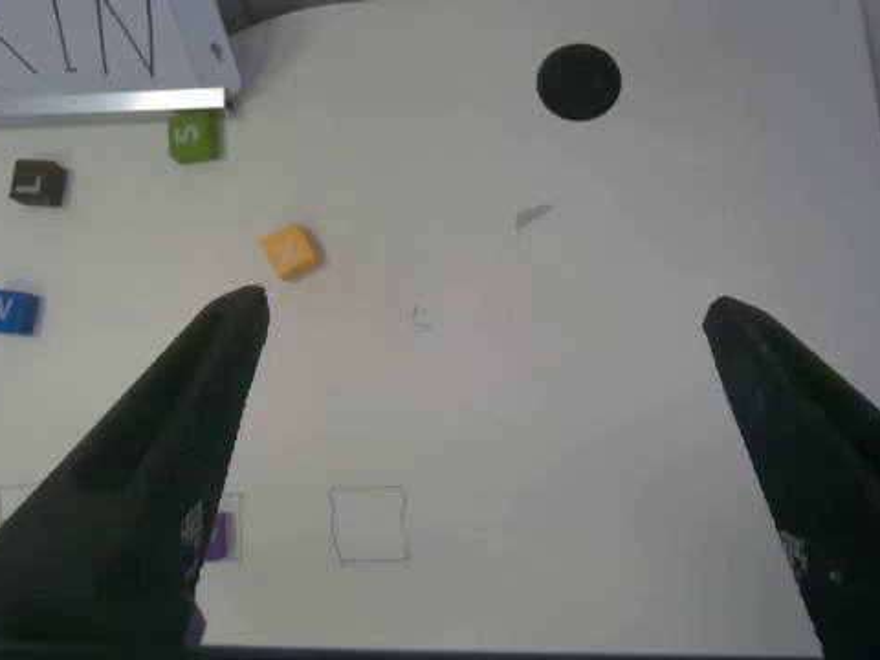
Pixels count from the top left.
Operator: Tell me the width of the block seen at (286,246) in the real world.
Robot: 3.2 centimetres
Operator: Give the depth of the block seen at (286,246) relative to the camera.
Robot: 40.1 centimetres
